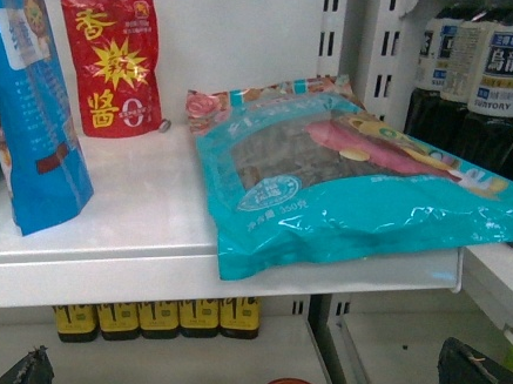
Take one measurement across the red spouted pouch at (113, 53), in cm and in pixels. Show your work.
Real span ≈ 9.4 cm
Opposite edges: (73, 61), (158, 46)
Apparent span = √((158 − 73)² + (61 − 46)²) = 86 px
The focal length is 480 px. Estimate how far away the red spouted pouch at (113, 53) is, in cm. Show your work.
Distance = focal length × real span ÷ apparent span = 480 × 9.4 ÷ 86 = 52.5 cm
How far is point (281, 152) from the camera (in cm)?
37.3
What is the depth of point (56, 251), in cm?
30.7
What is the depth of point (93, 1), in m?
0.487
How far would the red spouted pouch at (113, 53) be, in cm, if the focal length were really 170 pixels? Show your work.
Distance = focal length × real span ÷ apparent span = 170 × 9.4 ÷ 86 = 18.6 cm
